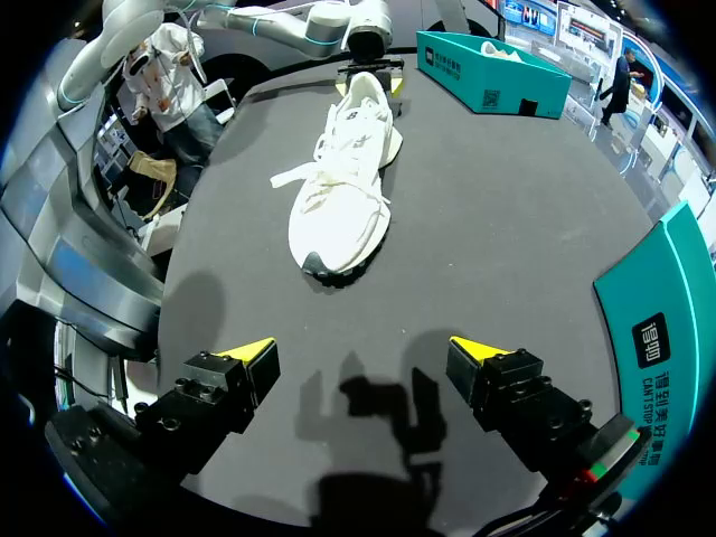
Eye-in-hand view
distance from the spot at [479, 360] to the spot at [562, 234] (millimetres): 287
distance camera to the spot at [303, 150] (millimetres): 387
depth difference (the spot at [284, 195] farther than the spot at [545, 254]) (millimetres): 103
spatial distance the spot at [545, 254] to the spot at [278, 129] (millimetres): 549
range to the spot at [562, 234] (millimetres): 239
